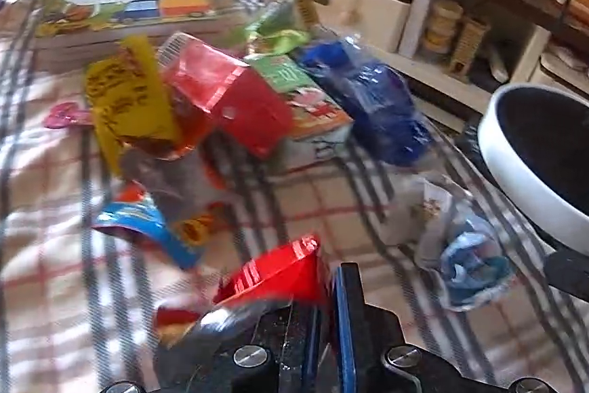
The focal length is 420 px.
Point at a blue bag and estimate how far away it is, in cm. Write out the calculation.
Position in the image: (377, 104)
Endpoints: (326, 40), (418, 161)
Apparent size = √((418 - 326)² + (161 - 40)²) = 152 px
Actual size ≈ 10.1 cm
Depth = focal length × actual size / apparent size = 420 × 10.1 / 152 = 27.9 cm
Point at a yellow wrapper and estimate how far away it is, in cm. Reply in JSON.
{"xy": [129, 104], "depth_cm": 19.1}
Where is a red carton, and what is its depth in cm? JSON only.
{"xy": [228, 97], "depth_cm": 18.9}
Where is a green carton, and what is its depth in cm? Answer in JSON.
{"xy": [306, 104], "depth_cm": 25.5}
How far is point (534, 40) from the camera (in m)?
1.053
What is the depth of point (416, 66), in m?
1.216
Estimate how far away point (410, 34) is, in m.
1.183
